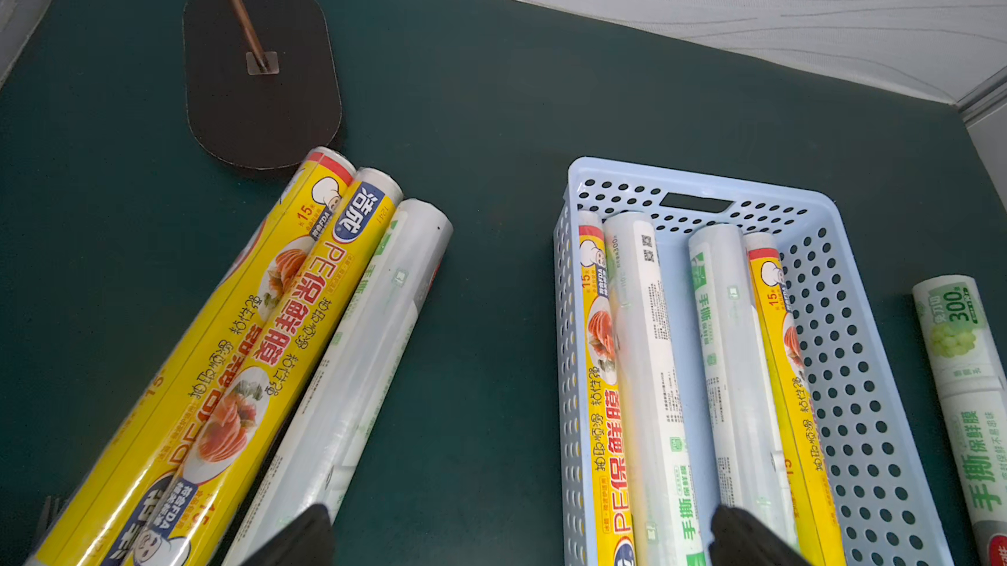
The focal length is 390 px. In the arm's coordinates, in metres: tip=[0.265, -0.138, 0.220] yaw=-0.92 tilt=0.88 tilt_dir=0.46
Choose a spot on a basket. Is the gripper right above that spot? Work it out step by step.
Basket: at (900, 560)
Spot straight below the gripper: (466, 496)
Offset right in the image ~ 0.310 m
Offset up in the image ~ -0.043 m
Image right, in the arm's axes = (cos(yaw), sin(yaw)) = (cos(-0.92), sin(-0.92)) = (0.606, -0.796)
Image up, in the arm's axes = (-sin(yaw), cos(yaw)) = (0.796, 0.606)
Move = offset right * image right + offset up * image up = 0.310 * (0.606, -0.796) + (-0.043) * (0.796, 0.606) = (0.154, -0.273) m
Target = tip + move = (0.265, -0.138) + (0.154, -0.273) = (0.419, -0.411) m
Length of the move = sqrt(0.154**2 + (-0.273)**2) = 0.313 m
Lined up (within 0.02 m)? 0.313 >= 0.02, so no
